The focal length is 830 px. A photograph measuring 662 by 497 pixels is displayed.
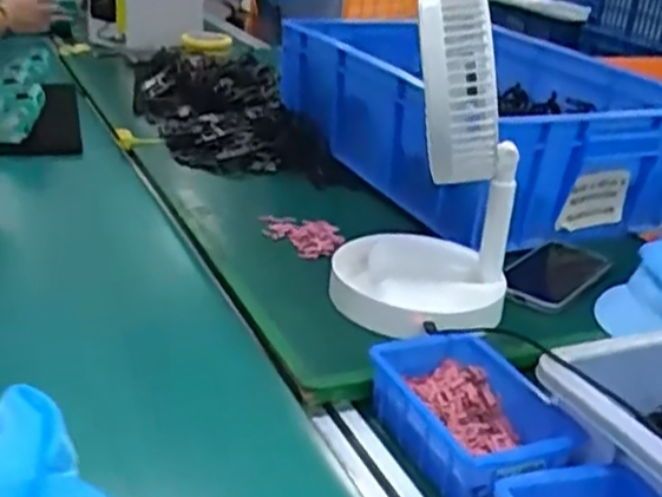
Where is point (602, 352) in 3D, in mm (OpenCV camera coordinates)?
(188, 72, 587)

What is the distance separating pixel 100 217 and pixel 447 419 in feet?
2.15

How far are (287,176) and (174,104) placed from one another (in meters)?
0.22

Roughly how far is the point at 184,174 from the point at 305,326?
33.2cm

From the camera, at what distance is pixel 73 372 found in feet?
4.26

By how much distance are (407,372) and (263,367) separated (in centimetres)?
72.6

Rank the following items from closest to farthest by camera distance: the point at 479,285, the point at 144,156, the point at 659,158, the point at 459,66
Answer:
the point at 459,66 → the point at 479,285 → the point at 659,158 → the point at 144,156

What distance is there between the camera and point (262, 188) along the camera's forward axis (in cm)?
99.0

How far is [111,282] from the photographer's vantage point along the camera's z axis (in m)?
1.21

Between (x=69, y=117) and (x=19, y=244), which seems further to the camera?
(x=19, y=244)

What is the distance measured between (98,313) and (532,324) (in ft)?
2.38

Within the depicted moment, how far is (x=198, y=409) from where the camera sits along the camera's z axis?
1355mm

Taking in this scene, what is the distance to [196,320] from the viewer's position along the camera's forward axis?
1271mm

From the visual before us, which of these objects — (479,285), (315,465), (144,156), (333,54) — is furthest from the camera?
(315,465)

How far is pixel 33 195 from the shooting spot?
3.452 feet

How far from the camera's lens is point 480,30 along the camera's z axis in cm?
57.9

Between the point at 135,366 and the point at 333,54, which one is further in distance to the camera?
the point at 135,366

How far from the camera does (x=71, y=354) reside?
128.0 cm

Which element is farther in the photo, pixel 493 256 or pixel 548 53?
pixel 548 53

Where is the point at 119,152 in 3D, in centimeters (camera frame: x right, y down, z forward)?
(-26.5, -12.0, 103.8)

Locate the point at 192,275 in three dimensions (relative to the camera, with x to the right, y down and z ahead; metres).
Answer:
(-0.203, 0.040, 1.218)

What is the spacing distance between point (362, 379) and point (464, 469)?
0.12 meters

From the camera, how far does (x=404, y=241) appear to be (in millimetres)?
785
